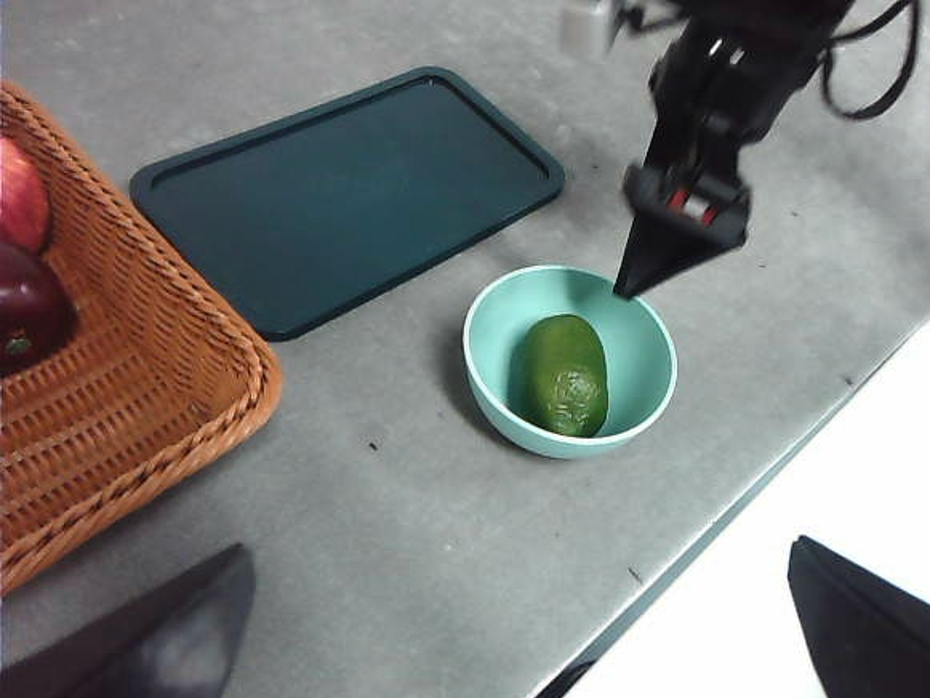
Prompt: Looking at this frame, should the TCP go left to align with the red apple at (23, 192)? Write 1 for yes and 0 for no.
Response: 1

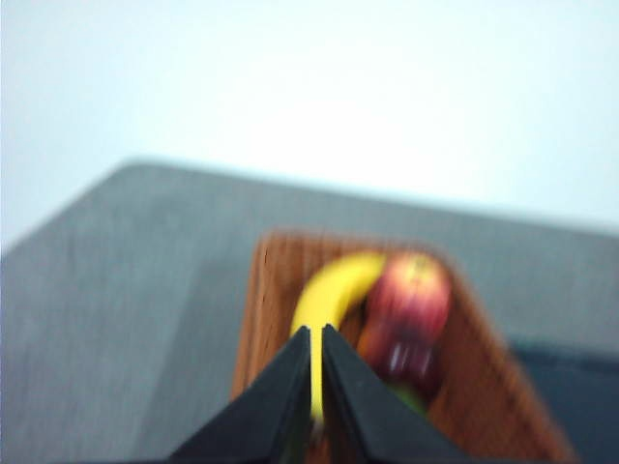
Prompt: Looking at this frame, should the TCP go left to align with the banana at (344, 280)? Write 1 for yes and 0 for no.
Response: 0

